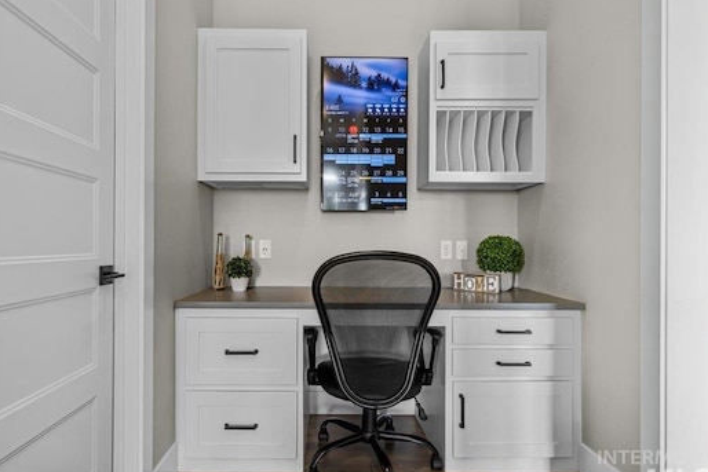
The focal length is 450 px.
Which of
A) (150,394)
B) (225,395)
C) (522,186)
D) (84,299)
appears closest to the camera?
(84,299)

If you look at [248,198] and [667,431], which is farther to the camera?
[248,198]

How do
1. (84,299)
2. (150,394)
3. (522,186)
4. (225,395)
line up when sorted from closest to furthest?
(84,299), (150,394), (225,395), (522,186)

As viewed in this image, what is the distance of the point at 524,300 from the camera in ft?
7.19

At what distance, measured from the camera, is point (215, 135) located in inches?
91.4

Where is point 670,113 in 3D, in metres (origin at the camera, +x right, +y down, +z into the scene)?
(1.06, -0.41, 1.60)

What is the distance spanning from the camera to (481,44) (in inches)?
94.2

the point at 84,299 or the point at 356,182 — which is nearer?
the point at 84,299

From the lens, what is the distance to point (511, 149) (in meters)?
2.54

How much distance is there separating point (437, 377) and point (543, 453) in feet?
1.82

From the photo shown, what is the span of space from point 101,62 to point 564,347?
220 centimetres

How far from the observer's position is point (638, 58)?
1.77 meters

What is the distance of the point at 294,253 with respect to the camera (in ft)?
8.98

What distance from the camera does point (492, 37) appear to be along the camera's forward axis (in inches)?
94.4

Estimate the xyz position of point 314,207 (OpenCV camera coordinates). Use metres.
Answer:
(-0.24, -0.18, 2.74)

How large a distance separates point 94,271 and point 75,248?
5.2 inches

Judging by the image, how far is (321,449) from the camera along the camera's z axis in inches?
78.1

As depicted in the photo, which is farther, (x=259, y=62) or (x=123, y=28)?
(x=259, y=62)

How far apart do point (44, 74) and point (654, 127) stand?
1.93m

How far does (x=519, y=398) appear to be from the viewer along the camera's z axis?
82.3 inches

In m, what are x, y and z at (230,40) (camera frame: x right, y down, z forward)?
(-0.64, -1.01, 2.31)

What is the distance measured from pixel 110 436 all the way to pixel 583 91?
2.42 metres

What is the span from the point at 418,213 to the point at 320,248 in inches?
24.9
